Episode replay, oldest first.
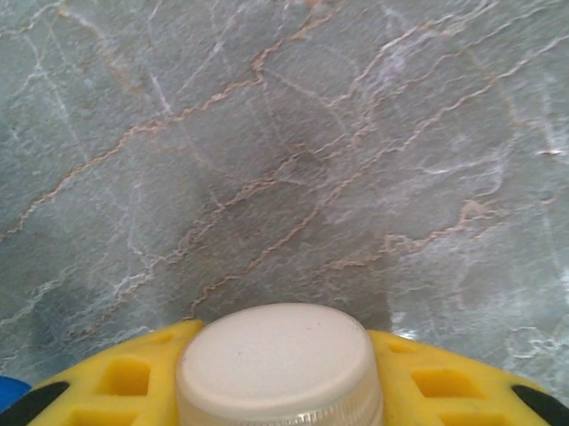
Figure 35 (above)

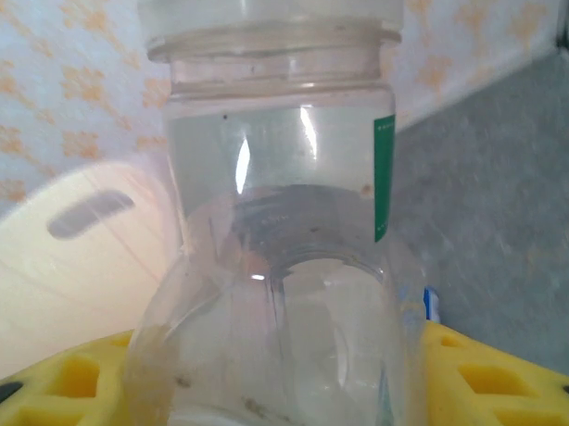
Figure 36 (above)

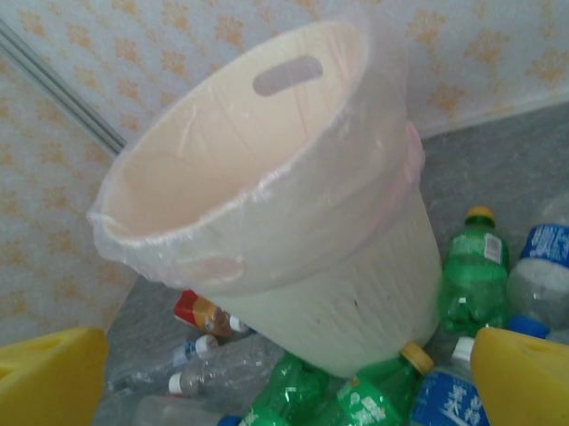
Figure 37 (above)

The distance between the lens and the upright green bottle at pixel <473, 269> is 0.361 meters.
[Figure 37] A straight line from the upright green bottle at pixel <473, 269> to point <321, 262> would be 0.205 meters long.
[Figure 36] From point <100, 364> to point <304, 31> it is 0.390 meters.
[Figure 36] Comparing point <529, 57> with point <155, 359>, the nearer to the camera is point <155, 359>.
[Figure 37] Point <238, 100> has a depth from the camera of 0.421 meters.
